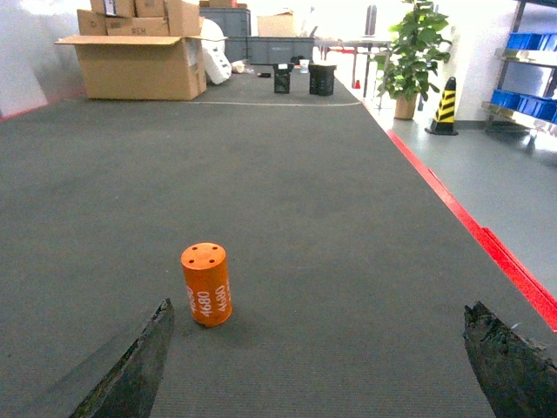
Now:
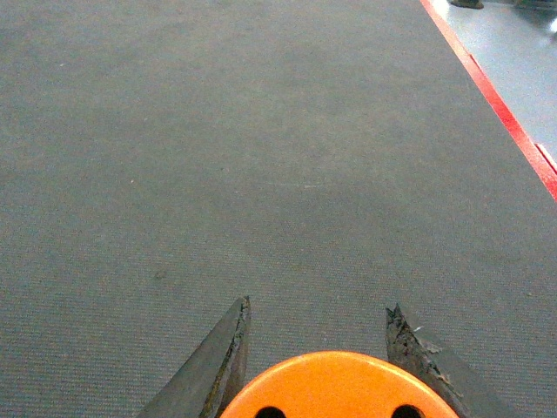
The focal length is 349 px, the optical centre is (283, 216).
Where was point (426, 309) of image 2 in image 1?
[393, 347]
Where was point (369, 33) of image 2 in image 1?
[347, 160]
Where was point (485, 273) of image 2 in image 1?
[440, 320]
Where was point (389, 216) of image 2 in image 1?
[363, 284]
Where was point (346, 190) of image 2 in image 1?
[329, 268]
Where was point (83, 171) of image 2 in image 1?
[131, 266]
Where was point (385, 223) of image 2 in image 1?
[360, 289]
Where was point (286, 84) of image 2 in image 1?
[283, 199]
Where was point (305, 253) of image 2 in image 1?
[298, 313]
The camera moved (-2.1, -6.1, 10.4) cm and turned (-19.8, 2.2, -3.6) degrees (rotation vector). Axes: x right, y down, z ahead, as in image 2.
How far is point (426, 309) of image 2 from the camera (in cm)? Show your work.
In image 1: (393, 347)
Lens distortion: small
With the camera's turn undone = (393, 347) rotated by (19.8, -2.2, 3.6) degrees = (367, 226)
Parallax in y = 226 - 309 = -83 px
Pixels from centre = 226 - 216 = 10 px
Depth = (focal length * move down - pixels from centre * move ahead) / parallax = (349 * (-6.1) - 10 * 10.4) / (-83) = (-2128.9 - 104) / (-83) = -2232.9 / (-83) = 26.9 cm
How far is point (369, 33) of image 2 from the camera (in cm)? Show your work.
In image 1: (347, 160)
Lens distortion: small
With the camera's turn undone = (347, 160) rotated by (19.8, -2.2, 3.6) degrees = (348, 29)
Parallax in x = 348 - 369 = -21 px
Pixels from centre = 348 - 283 = 65 px
Depth = (focal length * move right - pixels from centre * move ahead) / parallax = (349 * (-2.1) - 65 * 10.4) / (-21) = (-732.9 - 676) / (-21) = -1408.9 / (-21) = 67.1 cm
